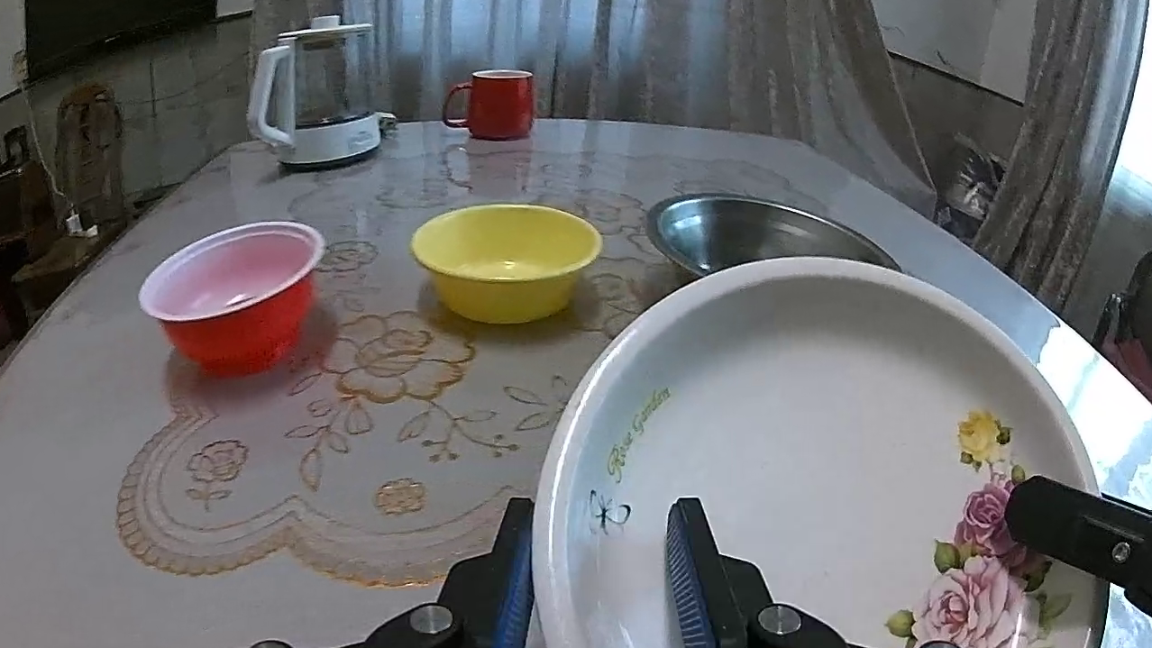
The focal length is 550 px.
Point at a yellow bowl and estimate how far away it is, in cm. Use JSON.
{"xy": [508, 260], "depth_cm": 37.8}
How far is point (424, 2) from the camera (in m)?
1.41
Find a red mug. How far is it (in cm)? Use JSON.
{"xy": [495, 103], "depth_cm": 64.2}
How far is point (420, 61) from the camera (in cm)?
153.0
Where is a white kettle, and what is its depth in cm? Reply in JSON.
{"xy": [319, 107], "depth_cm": 52.4}
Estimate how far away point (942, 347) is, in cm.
14.2
